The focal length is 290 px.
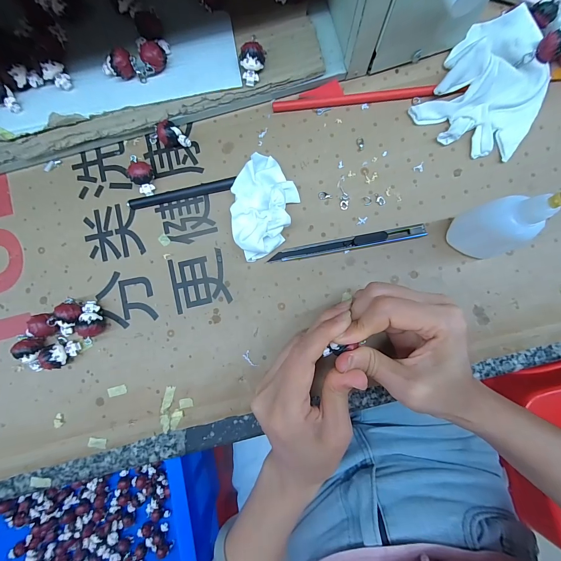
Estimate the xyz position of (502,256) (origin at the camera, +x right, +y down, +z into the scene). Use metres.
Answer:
(0.190, -0.021, 0.248)

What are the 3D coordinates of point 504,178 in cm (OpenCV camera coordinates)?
(19.7, -8.9, 25.4)

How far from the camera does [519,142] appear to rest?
253 millimetres

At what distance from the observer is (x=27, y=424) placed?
0.830 feet

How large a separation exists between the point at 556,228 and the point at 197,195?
0.313 m

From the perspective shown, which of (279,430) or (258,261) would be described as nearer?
(279,430)

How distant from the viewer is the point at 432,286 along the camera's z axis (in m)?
0.248

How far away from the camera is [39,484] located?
252mm

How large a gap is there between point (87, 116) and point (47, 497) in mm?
598

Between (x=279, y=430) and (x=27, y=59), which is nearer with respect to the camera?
(x=279, y=430)

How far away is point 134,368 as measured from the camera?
0.826ft

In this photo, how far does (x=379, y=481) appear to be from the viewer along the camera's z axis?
32.1 cm

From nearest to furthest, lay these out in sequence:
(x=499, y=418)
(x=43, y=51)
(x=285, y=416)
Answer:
(x=285, y=416), (x=499, y=418), (x=43, y=51)

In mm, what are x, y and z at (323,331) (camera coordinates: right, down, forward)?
(28, 34, 190)

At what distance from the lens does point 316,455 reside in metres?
0.191

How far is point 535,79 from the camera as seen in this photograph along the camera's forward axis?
0.249 meters

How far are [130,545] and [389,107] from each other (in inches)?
28.54

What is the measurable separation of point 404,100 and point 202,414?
1.086ft

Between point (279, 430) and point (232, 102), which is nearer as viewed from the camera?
point (279, 430)

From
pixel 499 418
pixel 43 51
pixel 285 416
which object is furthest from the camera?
pixel 43 51

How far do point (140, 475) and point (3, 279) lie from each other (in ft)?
1.297

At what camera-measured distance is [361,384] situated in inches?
7.31

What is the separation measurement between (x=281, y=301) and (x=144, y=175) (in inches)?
6.31
